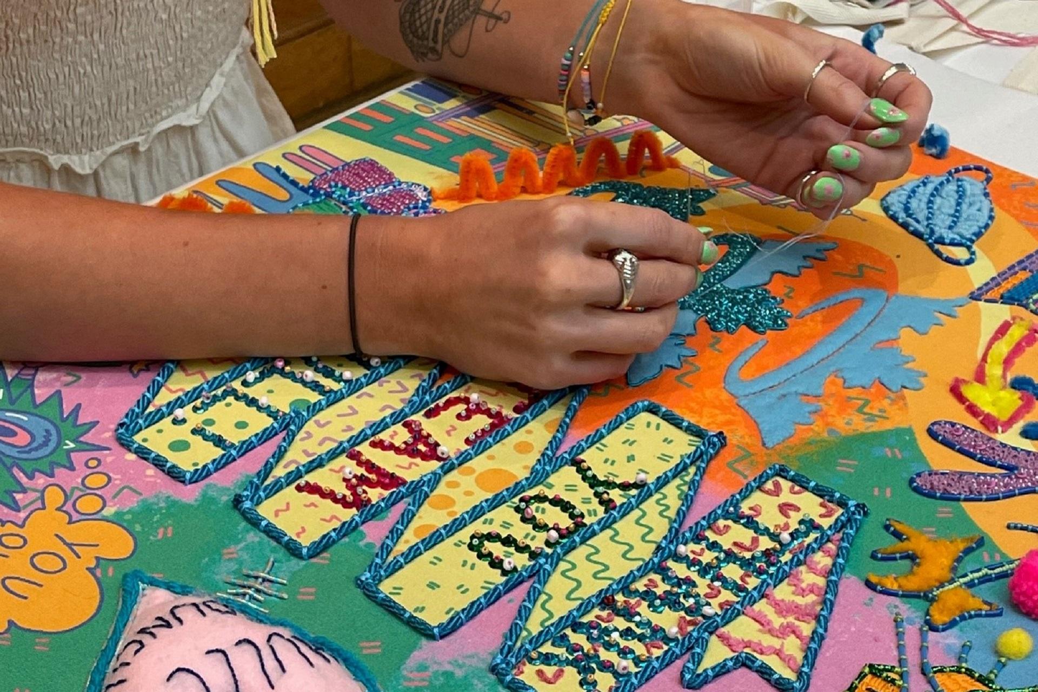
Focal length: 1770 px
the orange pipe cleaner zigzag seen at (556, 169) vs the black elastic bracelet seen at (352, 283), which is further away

The orange pipe cleaner zigzag

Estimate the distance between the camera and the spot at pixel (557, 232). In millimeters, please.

About 706 mm

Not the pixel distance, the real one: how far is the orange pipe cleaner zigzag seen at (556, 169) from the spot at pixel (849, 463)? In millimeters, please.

About 233 mm

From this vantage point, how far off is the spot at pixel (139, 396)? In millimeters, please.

About 723 mm

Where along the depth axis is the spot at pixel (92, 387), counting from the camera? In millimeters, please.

About 727 mm

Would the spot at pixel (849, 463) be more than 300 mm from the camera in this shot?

Yes

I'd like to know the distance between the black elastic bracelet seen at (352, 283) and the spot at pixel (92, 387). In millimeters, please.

About 115 mm

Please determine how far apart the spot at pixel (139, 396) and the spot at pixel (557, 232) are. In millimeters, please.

About 184 mm

